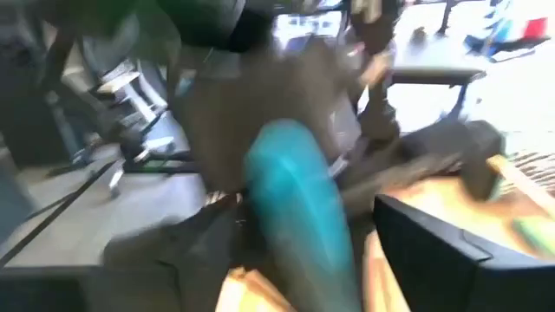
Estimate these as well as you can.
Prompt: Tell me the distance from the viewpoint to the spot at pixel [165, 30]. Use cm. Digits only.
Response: 11.6

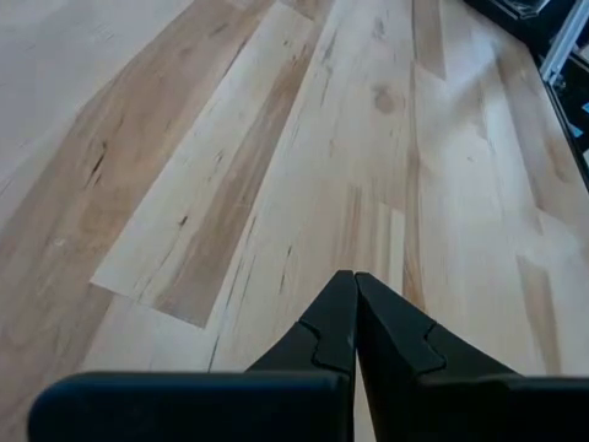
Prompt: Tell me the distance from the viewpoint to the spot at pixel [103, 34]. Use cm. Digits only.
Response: 22.1

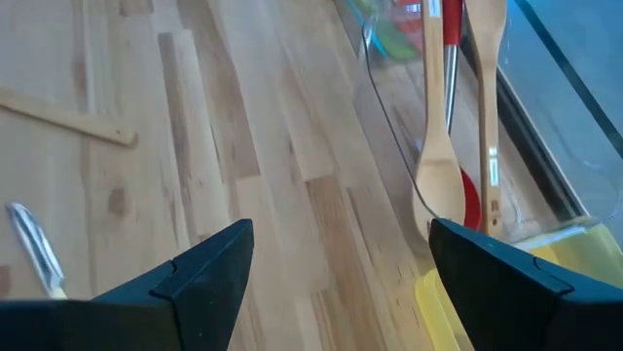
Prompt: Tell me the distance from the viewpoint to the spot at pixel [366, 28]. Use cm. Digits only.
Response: 45.6

